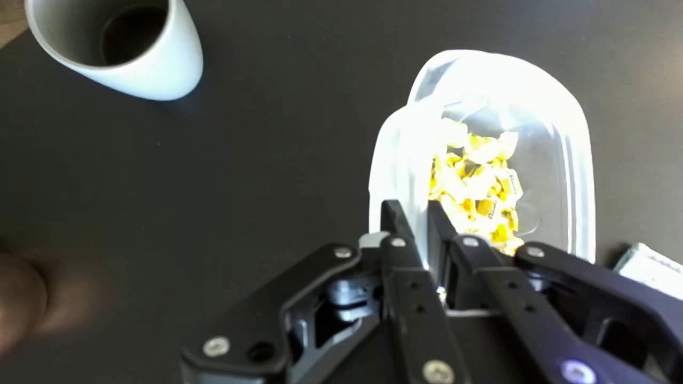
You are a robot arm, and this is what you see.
Camera distance of the spot at <129, 336>? (Unit: mm)
Answer: 340 millimeters.
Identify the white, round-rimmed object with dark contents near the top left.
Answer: It is a white mug with something dark inside.
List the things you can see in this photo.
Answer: A white mug, a clear plastic container of yellow and white wrapped pieces, a black gripper, a rounded brown object and a small pale item are on or above a dark table.
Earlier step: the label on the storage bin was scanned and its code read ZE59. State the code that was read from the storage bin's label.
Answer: ZE59
Tell me the distance from the camera to the spot at <629, 31>. (Unit: mm)
Answer: 383 millimeters.
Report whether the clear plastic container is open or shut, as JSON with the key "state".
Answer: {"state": "open"}
Tell me the distance from the camera to the grey mug at <171, 64>. (Unit: mm)
Answer: 266 millimeters.
